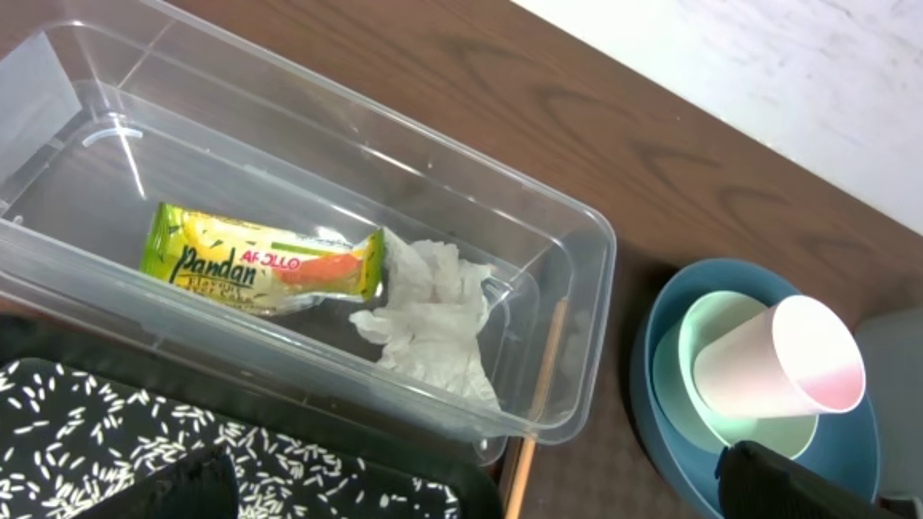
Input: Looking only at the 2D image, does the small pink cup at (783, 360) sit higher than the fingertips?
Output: Yes
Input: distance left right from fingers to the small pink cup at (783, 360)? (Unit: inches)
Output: Right 8.0 in
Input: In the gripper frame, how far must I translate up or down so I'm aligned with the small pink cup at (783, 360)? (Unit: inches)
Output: Down 4.7 in
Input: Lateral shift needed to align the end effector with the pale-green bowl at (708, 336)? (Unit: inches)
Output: Right 6.5 in
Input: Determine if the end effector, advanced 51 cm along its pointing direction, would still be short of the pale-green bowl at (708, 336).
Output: No
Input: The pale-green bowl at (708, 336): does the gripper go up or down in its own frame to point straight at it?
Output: Down
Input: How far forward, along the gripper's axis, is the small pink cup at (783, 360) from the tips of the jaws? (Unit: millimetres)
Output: 215 mm
